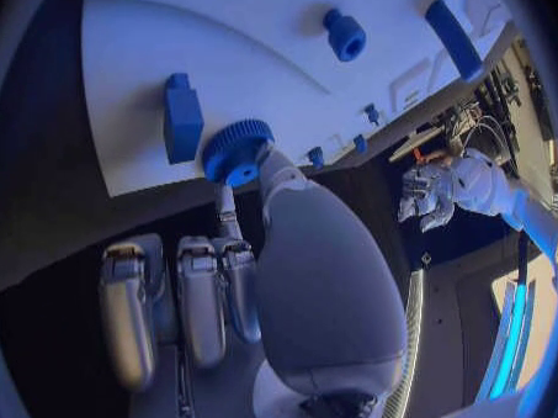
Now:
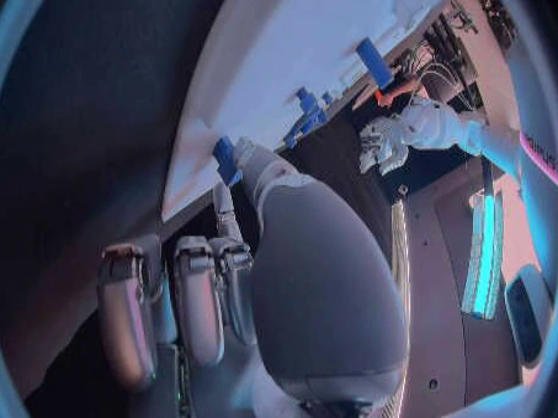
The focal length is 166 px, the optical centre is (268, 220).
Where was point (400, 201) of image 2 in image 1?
[421, 270]
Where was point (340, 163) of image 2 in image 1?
[368, 213]
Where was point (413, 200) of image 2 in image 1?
[434, 272]
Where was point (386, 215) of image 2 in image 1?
[404, 280]
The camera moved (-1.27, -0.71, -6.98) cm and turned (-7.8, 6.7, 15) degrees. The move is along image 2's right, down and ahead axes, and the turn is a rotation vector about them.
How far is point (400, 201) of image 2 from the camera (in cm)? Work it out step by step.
In image 1: (421, 270)
Lens distortion: too large to triangulate
Depth ≈ 237.1 cm
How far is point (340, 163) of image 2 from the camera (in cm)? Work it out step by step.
In image 1: (368, 213)
Lens distortion: too large to triangulate
Depth ≈ 152.9 cm
